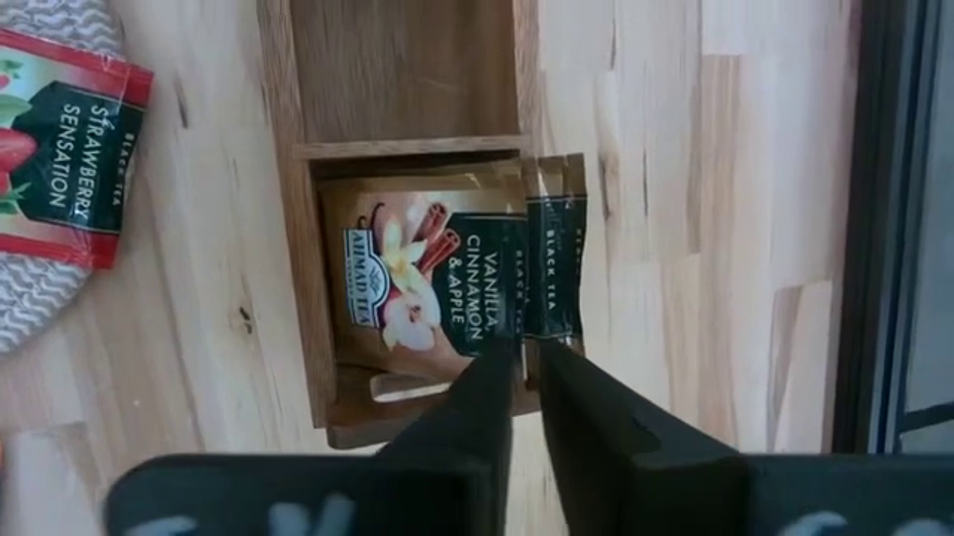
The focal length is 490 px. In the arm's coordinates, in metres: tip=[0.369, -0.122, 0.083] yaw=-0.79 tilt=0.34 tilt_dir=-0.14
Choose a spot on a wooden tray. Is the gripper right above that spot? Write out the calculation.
Wooden tray: at (306, 253)
Where the gripper would land: (483, 316)
Offset right in the image ≈ -0.049 m
Offset up in the image ≈ 0.017 m
Image right, in the arm's axes = (cos(yaw), sin(yaw)) = (cos(-0.79), sin(-0.79)) = (0.704, -0.710)
Image up, in the arm's axes = (-sin(yaw), cos(yaw)) = (0.710, 0.704)
Move = offset right × image right + offset up × image up = -0.049 × (0.704, -0.710) + 0.017 × (0.710, 0.704) = (-0.022, 0.047) m
Target = tip + move = (0.369, -0.122) + (-0.022, 0.047) = (0.347, -0.075) m
Distance to move = √((-0.022)² + 0.047²) = 0.052 m
Lined up (within 0.02 m)? 0.052 ≥ 0.02, so no
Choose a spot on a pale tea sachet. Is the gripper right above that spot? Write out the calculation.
Pale tea sachet: at (425, 283)
Where the gripper would land: (483, 316)
Offset right in the image ≈ -0.016 m
Offset up in the image ≈ 0.008 m
Image right, in the arm's axes = (cos(yaw), sin(yaw)) = (cos(-0.79), sin(-0.79)) = (0.704, -0.710)
Image up, in the arm's axes = (-sin(yaw), cos(yaw)) = (0.710, 0.704)
Move = offset right × image right + offset up × image up = -0.016 × (0.704, -0.710) + 0.008 × (0.710, 0.704) = (-0.006, 0.017) m
Target = tip + move = (0.369, -0.122) + (-0.006, 0.017) = (0.363, -0.105) m
Distance to move = √((-0.006)² + 0.017²) = 0.018 m
Lined up (within 0.02 m)? 0.018 < 0.02, so yes
